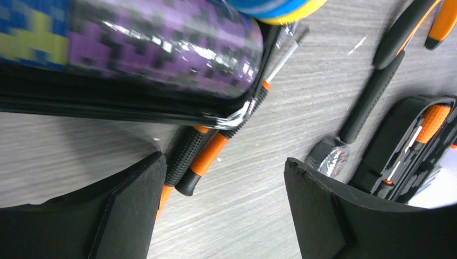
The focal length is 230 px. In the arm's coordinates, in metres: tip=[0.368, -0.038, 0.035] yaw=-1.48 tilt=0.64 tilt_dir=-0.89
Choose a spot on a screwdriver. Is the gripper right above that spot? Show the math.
Screwdriver: at (207, 156)
Going straight down, the gripper lands at: (213, 148)
Gap right in the picture ≈ -0.005 m
Gap up in the picture ≈ -0.006 m
Picture right, in the arm's axes = (cos(yaw), sin(yaw)) = (cos(-1.48), sin(-1.48)) = (0.091, -0.996)
Picture up, in the arm's axes = (-sin(yaw), cos(yaw)) = (0.996, 0.091)
Move = gap right · picture right + gap up · picture up = -0.005 · (0.091, -0.996) + (-0.006) · (0.996, 0.091) = (-0.006, 0.004) m
Goal = tip + move = (0.368, -0.038) + (-0.006, 0.004) = (0.362, -0.034) m
Distance to move = √((-0.006)² + 0.004²) = 0.007 m
Lined up (within 0.02 m)? 0.007 < 0.02, so yes
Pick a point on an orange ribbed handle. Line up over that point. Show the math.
Orange ribbed handle: at (437, 113)
Going straight down, the gripper lands at: (213, 148)
Gap right in the picture ≈ 0.367 m
Gap up in the picture ≈ -0.060 m (measured in the arm's xy plane; from this camera angle, the point appears above the landing spot)
Picture right, in the arm's axes = (cos(yaw), sin(yaw)) = (cos(-1.48), sin(-1.48)) = (0.091, -0.996)
Picture up, in the arm's axes = (-sin(yaw), cos(yaw)) = (0.996, 0.091)
Move = gap right · picture right + gap up · picture up = 0.367 · (0.091, -0.996) + (-0.060) · (0.996, 0.091) = (-0.026, -0.371) m
Goal = tip + move = (0.368, -0.038) + (-0.026, -0.371) = (0.342, -0.409) m
Distance to move = √((-0.026)² + (-0.371)²) = 0.372 m
Lined up already (within 0.02 m)? 0.372 ≥ 0.02, so no
